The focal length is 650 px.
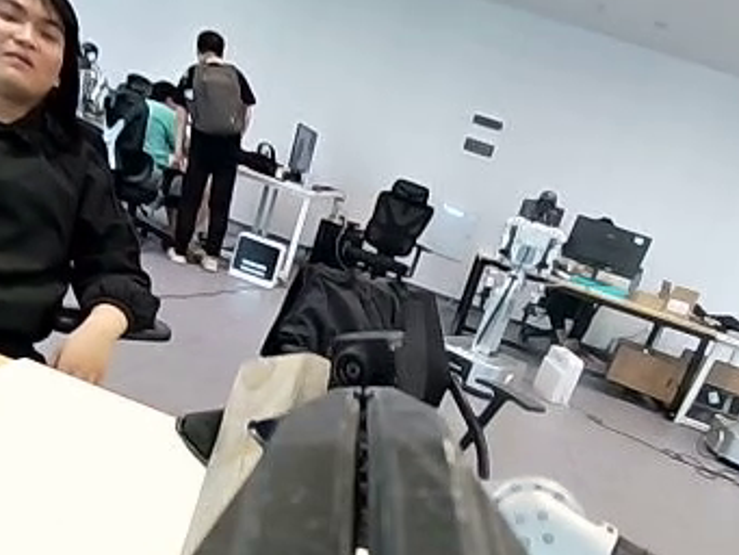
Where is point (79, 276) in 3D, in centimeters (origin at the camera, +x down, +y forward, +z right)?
(-0.1, 103.6, -46.4)

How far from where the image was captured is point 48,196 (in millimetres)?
975

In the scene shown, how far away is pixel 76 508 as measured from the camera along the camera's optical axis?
48.5 cm

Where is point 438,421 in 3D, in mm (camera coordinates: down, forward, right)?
(19, 82, 9)

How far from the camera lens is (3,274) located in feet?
3.106

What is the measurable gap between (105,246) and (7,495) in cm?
62.3

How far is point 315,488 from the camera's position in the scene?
6.9cm

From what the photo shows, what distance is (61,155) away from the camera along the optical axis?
3.285 ft

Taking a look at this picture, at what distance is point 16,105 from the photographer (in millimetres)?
958

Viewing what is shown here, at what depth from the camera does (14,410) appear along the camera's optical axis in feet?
1.955

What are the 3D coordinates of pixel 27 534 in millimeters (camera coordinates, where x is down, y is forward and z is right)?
(181, 440, -242)

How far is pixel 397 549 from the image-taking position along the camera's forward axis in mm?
62

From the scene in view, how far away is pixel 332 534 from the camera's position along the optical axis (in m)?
0.064
